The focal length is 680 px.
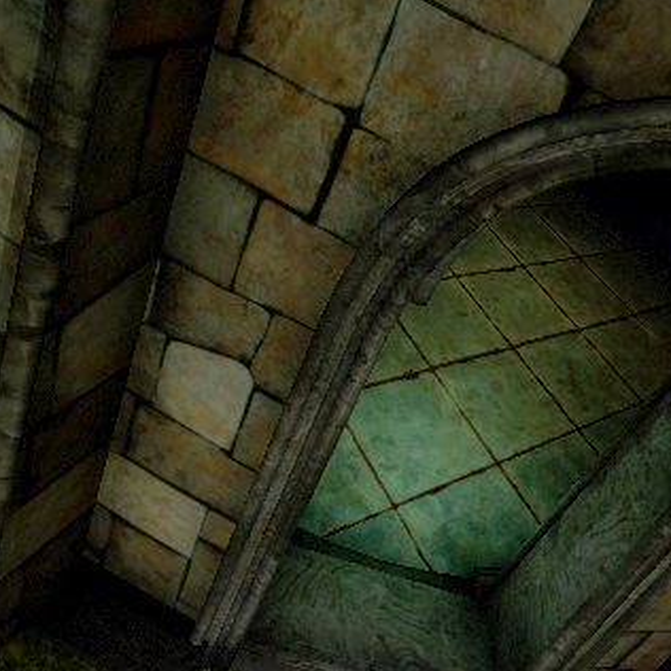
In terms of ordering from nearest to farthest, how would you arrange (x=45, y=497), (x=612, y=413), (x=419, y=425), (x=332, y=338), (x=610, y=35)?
(x=610, y=35), (x=332, y=338), (x=45, y=497), (x=419, y=425), (x=612, y=413)

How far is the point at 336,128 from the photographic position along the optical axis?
7.59 ft

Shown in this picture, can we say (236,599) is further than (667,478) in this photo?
Yes

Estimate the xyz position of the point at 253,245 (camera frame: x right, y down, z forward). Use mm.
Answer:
(-294, -361, 2723)

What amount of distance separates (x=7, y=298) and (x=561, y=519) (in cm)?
308

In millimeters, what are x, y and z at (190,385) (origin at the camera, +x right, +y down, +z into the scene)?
(-615, 205, 3279)

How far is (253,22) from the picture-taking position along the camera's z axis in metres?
2.26

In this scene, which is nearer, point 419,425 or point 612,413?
point 419,425

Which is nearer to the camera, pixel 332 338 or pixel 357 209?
pixel 357 209

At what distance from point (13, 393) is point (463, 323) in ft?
17.0

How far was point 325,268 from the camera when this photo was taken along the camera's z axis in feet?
8.62

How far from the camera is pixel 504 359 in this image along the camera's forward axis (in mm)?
6942

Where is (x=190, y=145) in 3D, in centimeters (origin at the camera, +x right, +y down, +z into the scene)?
(-52, -72, 262)

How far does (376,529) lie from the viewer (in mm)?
5265

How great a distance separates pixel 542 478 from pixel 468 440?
75cm

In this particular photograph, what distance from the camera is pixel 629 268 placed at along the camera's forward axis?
354 inches

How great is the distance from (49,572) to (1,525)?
46.7 inches

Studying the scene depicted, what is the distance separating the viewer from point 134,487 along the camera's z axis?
3.84 meters

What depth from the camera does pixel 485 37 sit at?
1.95 m

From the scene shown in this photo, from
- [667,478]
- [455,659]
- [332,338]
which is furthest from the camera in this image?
[455,659]

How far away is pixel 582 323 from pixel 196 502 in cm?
553

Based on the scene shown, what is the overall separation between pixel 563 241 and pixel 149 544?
22.6 ft

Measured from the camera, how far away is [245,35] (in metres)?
2.30
